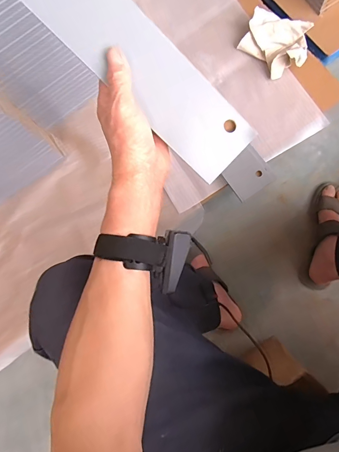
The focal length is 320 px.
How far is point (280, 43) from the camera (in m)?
0.681
